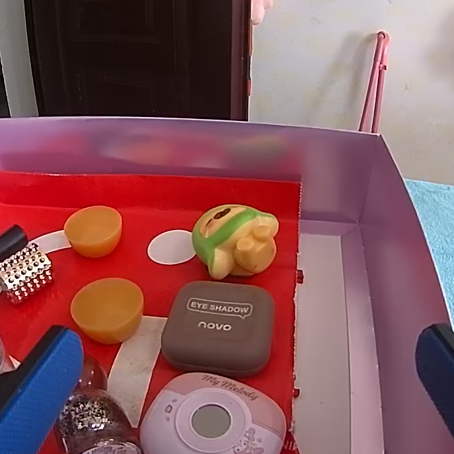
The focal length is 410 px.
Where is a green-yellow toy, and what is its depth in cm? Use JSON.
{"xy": [233, 238], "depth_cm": 20.5}
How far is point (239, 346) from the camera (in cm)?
16.5
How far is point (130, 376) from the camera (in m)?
0.17
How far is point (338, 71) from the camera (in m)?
1.12
